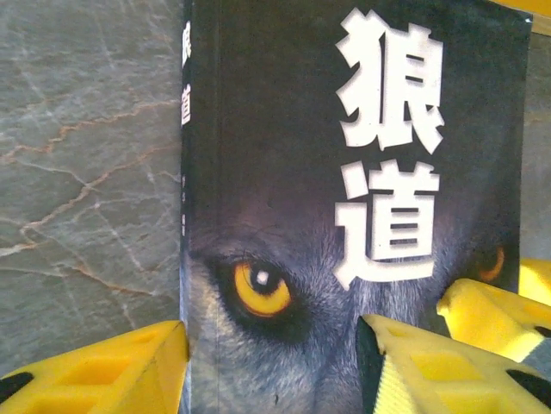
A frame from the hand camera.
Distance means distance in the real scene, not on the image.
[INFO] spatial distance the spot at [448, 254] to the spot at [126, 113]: 12.8 cm
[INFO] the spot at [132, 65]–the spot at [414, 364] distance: 10.4 cm
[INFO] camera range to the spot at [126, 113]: 9.7 cm
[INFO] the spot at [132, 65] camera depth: 9.7 cm
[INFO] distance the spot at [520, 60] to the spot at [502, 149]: 4.0 cm
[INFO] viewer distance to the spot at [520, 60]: 14.7 cm
